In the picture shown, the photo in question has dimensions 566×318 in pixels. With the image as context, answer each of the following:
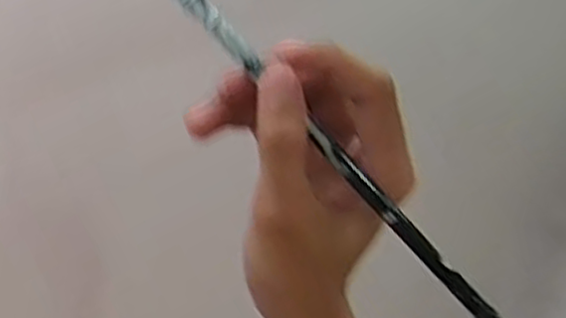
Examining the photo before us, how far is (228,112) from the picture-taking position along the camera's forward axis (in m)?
0.29

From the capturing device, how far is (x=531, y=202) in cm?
140.1

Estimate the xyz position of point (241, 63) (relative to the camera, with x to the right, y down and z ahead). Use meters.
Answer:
(-0.017, -0.039, 0.286)

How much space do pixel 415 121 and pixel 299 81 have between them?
1.17m

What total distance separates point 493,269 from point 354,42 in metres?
0.56

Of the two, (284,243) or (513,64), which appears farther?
(513,64)

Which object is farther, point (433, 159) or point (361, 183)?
point (433, 159)

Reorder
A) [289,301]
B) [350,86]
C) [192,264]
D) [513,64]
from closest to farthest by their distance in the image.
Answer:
[350,86] < [289,301] < [192,264] < [513,64]

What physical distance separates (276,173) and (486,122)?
1124 mm

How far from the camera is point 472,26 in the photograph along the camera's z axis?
3.871ft

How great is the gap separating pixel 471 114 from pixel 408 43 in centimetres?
18.3

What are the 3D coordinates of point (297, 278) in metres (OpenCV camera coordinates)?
(0.006, 0.051, 0.305)

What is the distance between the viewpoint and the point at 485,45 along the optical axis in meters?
1.19

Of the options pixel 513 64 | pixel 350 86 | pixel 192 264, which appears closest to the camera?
pixel 350 86

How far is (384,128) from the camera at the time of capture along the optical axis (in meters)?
0.29

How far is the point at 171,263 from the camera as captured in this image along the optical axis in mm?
531

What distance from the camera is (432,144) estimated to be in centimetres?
143.1

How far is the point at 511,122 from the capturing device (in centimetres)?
130.8

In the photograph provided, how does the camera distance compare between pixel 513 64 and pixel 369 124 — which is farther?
pixel 513 64

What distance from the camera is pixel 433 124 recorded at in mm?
1405

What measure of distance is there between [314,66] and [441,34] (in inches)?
39.80

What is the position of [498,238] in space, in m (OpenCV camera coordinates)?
(0.430, 0.160, 1.469)

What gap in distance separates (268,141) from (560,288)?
136.2 centimetres
